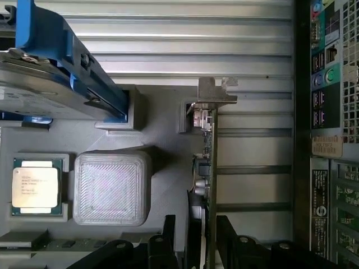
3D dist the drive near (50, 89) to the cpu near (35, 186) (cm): 14.0
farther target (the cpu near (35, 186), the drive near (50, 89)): cpu
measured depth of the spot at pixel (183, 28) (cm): 23.5
